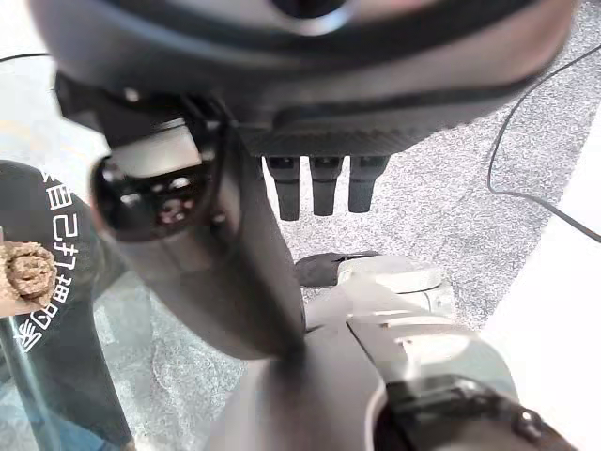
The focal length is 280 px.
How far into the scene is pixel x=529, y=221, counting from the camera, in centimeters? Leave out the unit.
55.6
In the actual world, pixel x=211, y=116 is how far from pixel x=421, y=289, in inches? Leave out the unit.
9.1
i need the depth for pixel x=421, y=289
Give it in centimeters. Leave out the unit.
24.1
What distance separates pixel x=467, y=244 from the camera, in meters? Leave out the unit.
0.588
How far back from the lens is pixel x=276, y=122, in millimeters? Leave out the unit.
64
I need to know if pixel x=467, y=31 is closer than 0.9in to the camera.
no
